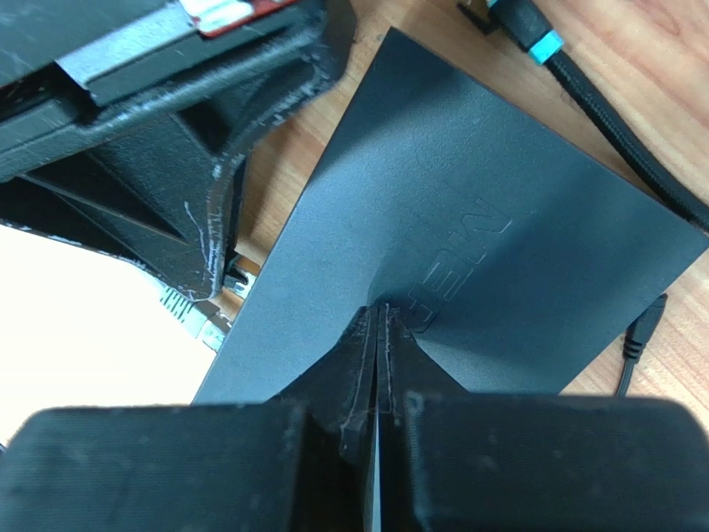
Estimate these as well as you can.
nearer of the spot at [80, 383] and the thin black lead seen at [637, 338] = thin black lead seen at [637, 338]
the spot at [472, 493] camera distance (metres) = 0.030
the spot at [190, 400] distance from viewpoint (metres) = 0.228
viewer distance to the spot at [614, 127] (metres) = 0.132
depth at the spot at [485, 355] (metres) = 0.146
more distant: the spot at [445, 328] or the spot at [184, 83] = spot at [445, 328]
